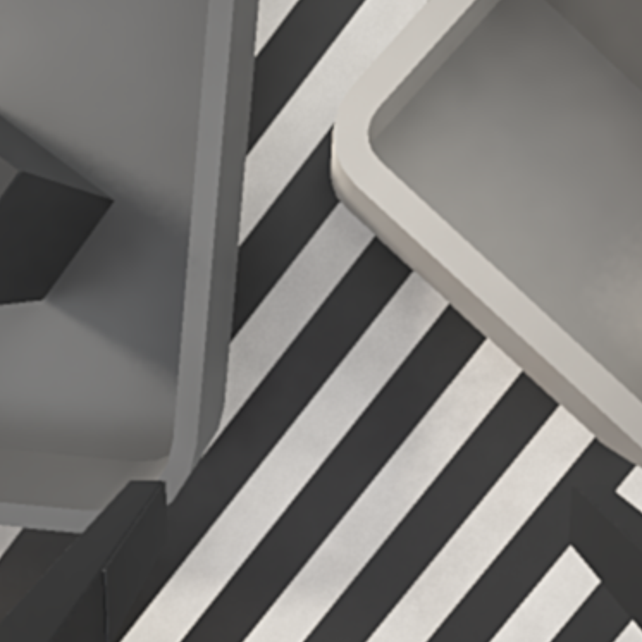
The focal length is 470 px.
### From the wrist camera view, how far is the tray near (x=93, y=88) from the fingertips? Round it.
Around 0.15 m.

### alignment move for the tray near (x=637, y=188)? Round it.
Right: 0.09 m; up: 0.08 m.

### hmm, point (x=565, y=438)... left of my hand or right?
Right.

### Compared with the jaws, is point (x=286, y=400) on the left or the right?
Left.

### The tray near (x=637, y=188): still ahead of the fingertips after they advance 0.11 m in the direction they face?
Nope.

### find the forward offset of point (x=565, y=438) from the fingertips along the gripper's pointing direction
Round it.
Around 0.06 m.

